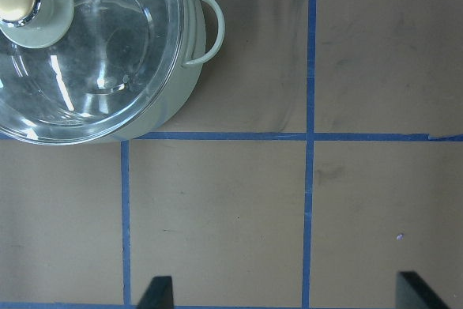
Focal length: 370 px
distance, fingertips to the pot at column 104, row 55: 28.5 centimeters.
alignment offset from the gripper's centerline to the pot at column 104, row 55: Left: 15.6 centimeters, then up: 12.7 centimeters.
